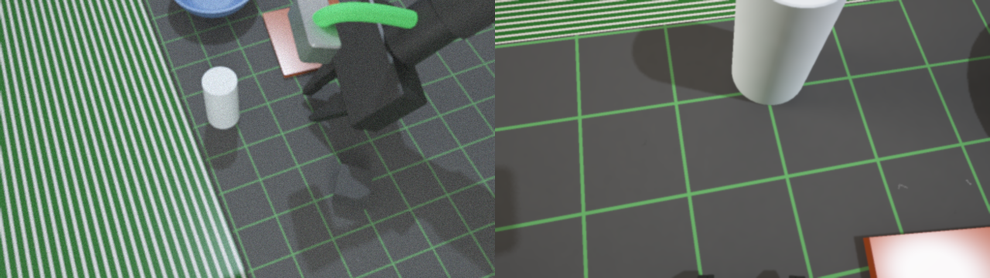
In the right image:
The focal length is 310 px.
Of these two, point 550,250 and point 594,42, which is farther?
point 594,42

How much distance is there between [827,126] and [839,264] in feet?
0.179

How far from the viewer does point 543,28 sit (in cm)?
113.5

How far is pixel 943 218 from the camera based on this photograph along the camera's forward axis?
12.4cm

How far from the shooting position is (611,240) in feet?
0.372

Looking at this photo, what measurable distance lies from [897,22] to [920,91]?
3.8 cm

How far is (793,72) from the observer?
11.0 centimetres

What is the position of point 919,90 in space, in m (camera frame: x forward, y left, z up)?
(0.142, -0.080, 0.022)

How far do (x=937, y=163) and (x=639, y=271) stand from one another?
4.92 inches

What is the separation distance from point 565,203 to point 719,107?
6.9 cm

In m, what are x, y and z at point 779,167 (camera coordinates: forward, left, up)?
(0.126, -0.015, -0.011)

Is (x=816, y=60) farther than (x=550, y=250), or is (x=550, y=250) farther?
(x=816, y=60)

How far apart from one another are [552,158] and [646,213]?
0.043m

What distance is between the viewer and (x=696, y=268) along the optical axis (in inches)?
4.41

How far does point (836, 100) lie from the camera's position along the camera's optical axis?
0.137 meters

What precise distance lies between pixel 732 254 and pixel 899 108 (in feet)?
0.311

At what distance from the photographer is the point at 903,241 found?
114mm

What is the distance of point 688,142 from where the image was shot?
0.416 feet

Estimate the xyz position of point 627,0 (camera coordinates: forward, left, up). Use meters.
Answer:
(1.198, 0.439, 0.531)

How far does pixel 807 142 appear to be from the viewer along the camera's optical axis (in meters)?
0.130

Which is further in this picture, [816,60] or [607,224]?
[816,60]
